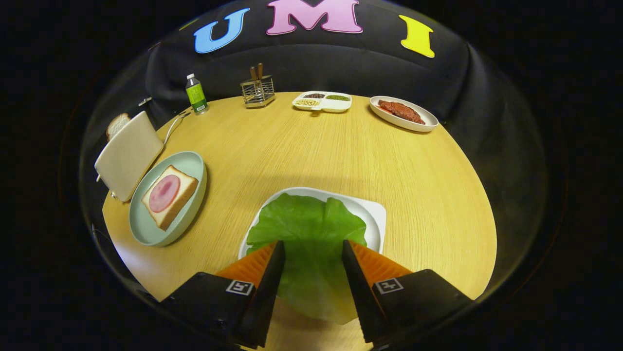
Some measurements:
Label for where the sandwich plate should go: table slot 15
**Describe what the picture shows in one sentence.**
A wide-angle view from a gripper shows a wooden table set with sandwich ingredients, a toaster, plates and a bottle, with colorful letters on a dark backdrop behind it.

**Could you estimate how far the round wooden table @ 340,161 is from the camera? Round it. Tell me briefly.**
Looks like 25 cm.

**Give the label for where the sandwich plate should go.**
Table slot 15

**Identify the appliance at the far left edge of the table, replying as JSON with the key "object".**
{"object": "toaster"}

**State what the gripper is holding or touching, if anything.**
A green lettuce leaf

